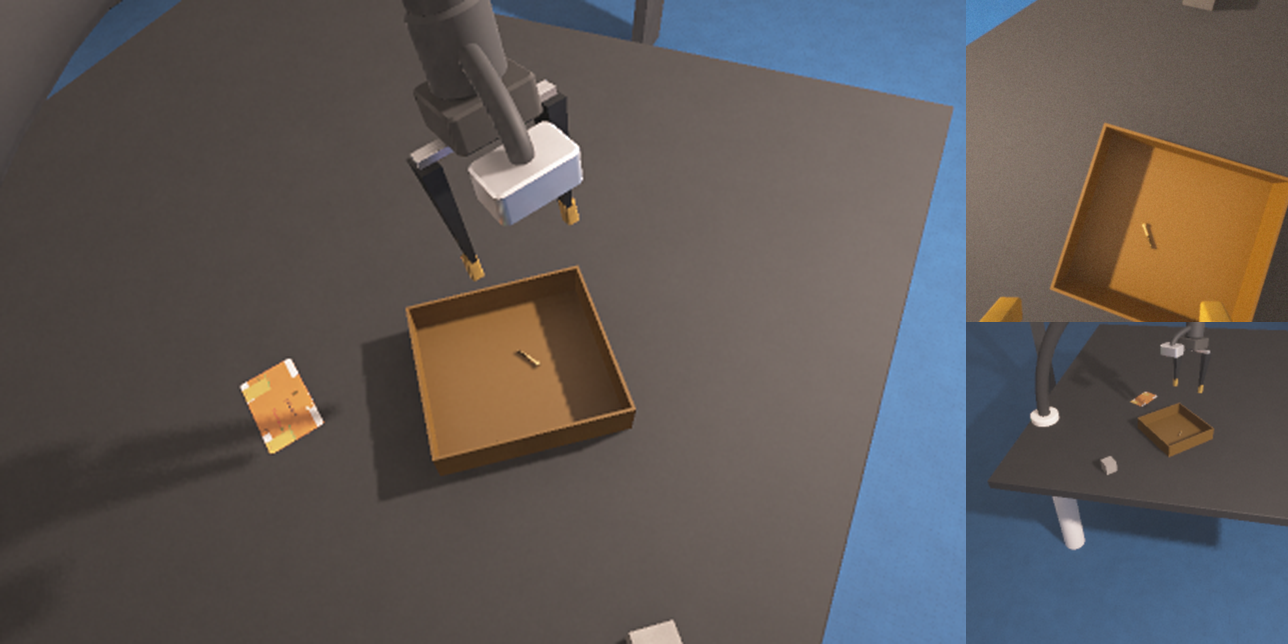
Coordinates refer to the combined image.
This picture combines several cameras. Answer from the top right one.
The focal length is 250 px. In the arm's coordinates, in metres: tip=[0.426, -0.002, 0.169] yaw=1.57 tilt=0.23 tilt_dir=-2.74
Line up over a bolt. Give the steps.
Bolt: at (1147, 235)
Spot straight below the gripper: (1140, 240)
Error right in the picture ≈ 0.008 m
Error up in the picture ≈ 0.007 m
Picture right, in the arm's axes = (cos(yaw), sin(yaw)) = (cos(1.57), sin(1.57)) = (0.001, 1.000)
Picture up, in the arm's axes = (-sin(yaw), cos(yaw)) = (-1.000, 0.001)
Move = error right × picture right + error up × picture up = 0.008 × (0.001, 1.000) + 0.007 × (-1.000, 0.001) = (-0.007, 0.008) m
Goal = tip + move = (0.426, -0.002) + (-0.007, 0.008) = (0.419, 0.006) m
Distance to move = √((-0.007)² + 0.008²) = 0.011 m
Lined up before moving (within 0.02 m)? 0.011 < 0.02, so yes
